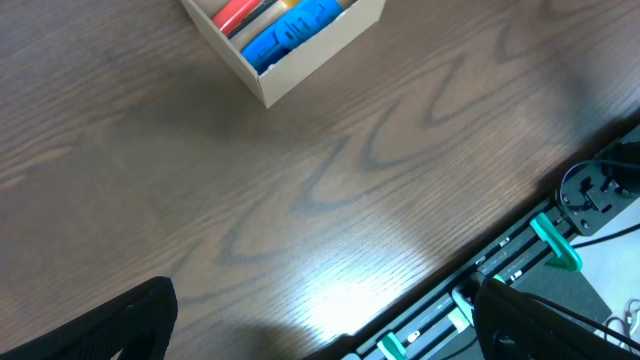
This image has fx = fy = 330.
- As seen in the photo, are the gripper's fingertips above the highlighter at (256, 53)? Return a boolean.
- false
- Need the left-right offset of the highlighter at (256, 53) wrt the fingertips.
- left: 8.0 centimeters
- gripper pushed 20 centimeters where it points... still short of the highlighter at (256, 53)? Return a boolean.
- true
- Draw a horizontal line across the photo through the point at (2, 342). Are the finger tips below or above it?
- above
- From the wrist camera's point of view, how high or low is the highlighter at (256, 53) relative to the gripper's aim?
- up: 3.8 centimeters
